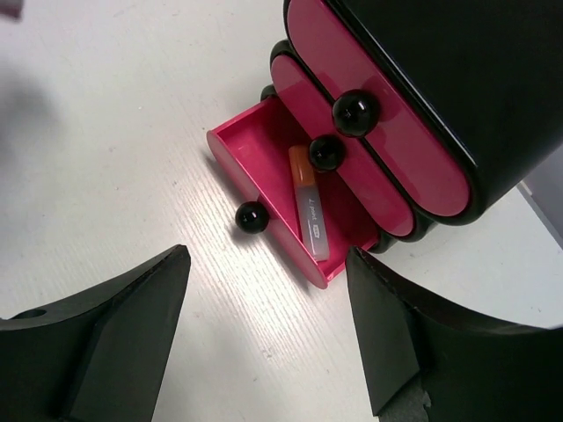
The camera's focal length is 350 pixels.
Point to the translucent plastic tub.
not in this picture

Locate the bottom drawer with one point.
256,158

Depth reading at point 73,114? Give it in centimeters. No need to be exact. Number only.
34

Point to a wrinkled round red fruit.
no wrinkled round red fruit in view

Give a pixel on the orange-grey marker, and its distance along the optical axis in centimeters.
310,212, 33cm

